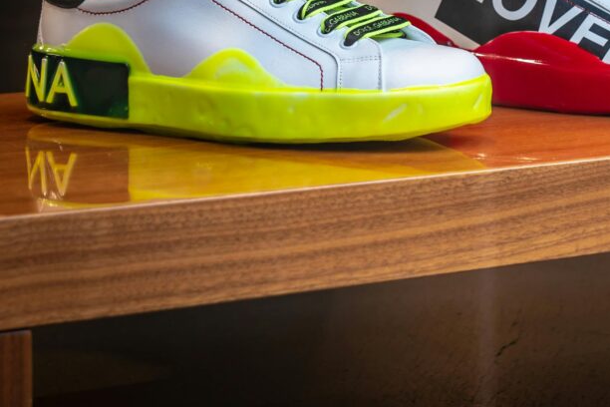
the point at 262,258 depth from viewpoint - 0.936 meters
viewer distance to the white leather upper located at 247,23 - 1.041 meters
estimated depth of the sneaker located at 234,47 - 1.037 meters
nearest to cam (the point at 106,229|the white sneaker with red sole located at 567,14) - The point at 106,229
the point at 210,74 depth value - 1.040 meters
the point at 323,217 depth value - 0.949 meters
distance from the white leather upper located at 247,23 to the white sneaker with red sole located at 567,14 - 0.208 meters
